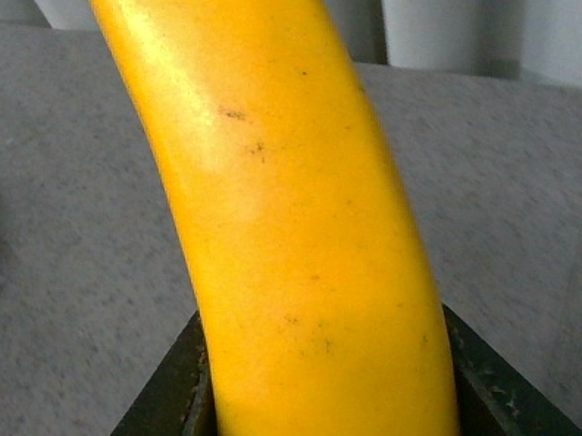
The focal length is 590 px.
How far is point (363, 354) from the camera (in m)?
0.071
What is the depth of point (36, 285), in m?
0.365
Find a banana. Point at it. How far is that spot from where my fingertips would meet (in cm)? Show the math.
Where the fingertips would meet: pixel (297, 319), depth ≈ 10.0 cm
Banana: pixel (321, 313), depth ≈ 7.2 cm
Forward = object depth − fingertip depth = 7.2 − 10.0 = -2.8 cm
Right of the fingertips ≈ 0.1 cm
Down from the fingertips ≈ -0.7 cm
Distance = √(forward² + right² + down²) = √((-2.8)² + 0.1² + (-0.7)²) = 2.9 cm
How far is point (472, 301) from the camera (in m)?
0.279
